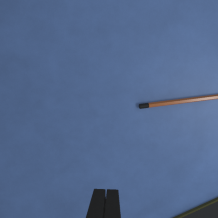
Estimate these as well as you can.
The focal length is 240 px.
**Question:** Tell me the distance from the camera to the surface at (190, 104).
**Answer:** Around 14.3 inches.

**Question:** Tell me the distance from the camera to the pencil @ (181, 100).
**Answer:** Around 13.9 inches.

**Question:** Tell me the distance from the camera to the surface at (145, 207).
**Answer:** Around 15.6 inches.

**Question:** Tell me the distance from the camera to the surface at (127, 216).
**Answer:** Around 15.6 inches.

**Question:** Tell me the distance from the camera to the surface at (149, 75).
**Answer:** Around 13.6 inches.

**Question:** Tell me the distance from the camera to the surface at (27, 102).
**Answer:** Around 13.3 inches.

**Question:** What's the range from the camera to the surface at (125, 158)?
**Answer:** Around 14.6 inches.

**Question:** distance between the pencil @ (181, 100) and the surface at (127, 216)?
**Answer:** Around 8.4 inches.

